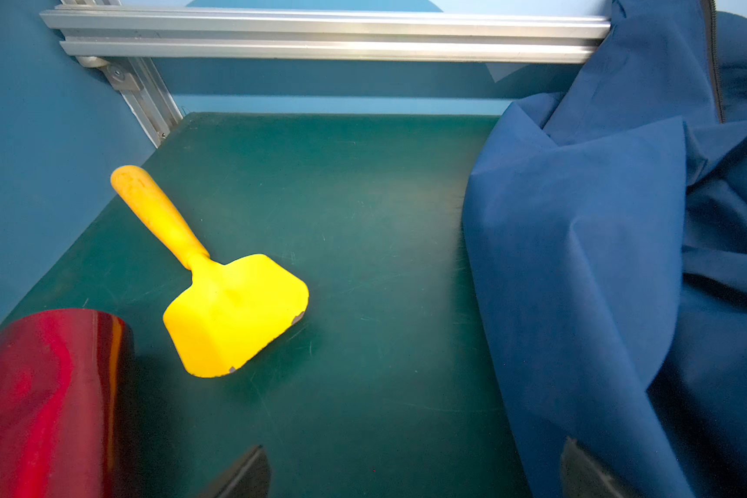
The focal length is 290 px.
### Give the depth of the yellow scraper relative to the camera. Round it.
The estimated depth of the yellow scraper from the camera is 16 centimetres.

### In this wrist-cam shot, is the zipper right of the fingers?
Yep

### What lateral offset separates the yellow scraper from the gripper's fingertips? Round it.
To be in line with the yellow scraper, the fingertips should slide 9 centimetres left.

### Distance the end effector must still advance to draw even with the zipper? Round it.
Counting only the direction the gripper points, the zipper is ahead of the jaw tips by 23 centimetres.

